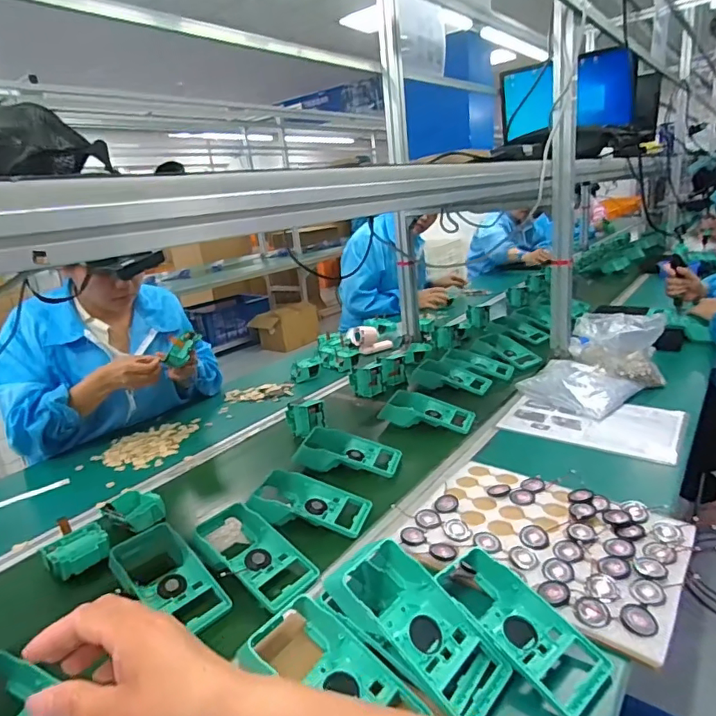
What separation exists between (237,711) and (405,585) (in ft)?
1.01

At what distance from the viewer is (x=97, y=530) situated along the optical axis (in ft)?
2.44

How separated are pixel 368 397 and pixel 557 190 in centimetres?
68.7

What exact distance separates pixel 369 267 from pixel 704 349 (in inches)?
46.20

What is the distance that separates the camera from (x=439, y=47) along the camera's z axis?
1621mm

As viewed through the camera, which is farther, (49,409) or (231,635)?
(49,409)

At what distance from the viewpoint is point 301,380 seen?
1.41 metres

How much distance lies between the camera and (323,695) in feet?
0.97

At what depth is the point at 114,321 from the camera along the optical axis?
120.8cm

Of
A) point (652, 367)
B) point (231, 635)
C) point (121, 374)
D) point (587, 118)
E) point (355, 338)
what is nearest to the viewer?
point (231, 635)

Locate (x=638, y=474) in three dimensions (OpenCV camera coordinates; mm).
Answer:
(477, 198, 853)

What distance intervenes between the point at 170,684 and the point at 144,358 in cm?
90.5

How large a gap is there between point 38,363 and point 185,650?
1.02 m

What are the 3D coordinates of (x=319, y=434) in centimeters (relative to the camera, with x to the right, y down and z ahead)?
(-7.6, 14.9, 98.2)

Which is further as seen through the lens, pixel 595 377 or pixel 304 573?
pixel 595 377

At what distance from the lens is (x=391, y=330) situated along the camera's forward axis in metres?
1.77

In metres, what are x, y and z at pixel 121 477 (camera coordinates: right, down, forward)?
(-0.464, 0.235, 0.982)

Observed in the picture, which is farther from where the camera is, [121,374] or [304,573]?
[121,374]

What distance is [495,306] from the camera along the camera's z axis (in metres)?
2.20

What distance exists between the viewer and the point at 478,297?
7.758 feet

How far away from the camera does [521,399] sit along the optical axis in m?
1.13

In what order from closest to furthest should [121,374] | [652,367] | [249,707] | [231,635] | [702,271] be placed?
1. [249,707]
2. [231,635]
3. [121,374]
4. [652,367]
5. [702,271]

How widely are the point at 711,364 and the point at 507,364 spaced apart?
55.1cm
